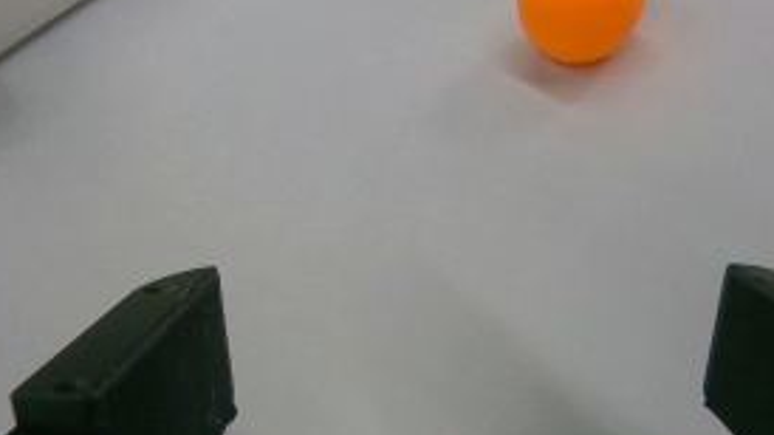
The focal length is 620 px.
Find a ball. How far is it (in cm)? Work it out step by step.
Location: (583, 15)
Opposite edges: (521, 21), (639, 21)
Apparent span = 639 - 521 = 118 px
Physical span ≈ 3.6 cm
Depth = focal length * physical span / apparent span = 620 * 3.6 / 118 = 18.9 cm
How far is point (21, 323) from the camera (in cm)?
20.2
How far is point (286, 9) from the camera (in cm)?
26.3
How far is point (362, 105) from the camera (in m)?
0.222
